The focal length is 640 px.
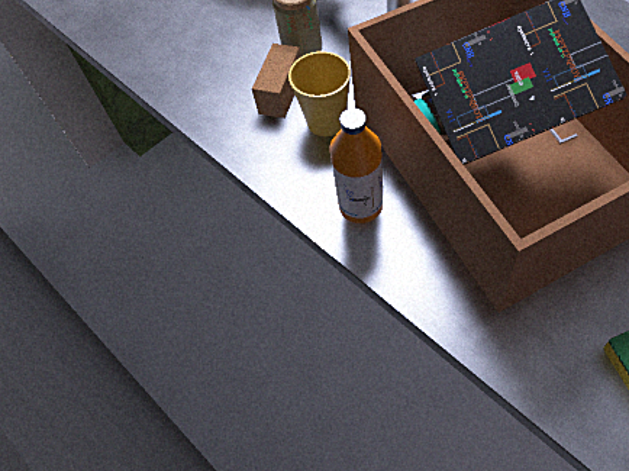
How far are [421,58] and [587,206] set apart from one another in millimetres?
288

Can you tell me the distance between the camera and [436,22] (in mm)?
914

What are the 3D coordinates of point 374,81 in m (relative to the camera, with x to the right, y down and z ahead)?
(0.082, -0.211, 0.857)

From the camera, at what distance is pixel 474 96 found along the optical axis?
0.791 metres

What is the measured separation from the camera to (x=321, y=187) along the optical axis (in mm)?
941

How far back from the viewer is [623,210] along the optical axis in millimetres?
735

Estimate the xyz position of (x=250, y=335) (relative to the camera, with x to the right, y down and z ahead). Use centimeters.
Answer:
(-17.5, 27.2, 183.8)

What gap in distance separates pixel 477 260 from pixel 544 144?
0.840 feet

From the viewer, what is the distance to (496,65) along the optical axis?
30.94 inches

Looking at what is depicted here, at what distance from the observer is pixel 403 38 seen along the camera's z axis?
910 mm

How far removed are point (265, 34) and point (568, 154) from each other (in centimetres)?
55.9

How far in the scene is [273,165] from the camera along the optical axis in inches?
38.19

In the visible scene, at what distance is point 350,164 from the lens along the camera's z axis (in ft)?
2.576

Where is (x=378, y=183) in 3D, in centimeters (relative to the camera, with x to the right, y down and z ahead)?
(8.6, -7.0, 84.1)

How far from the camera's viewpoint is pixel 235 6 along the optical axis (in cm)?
115.7
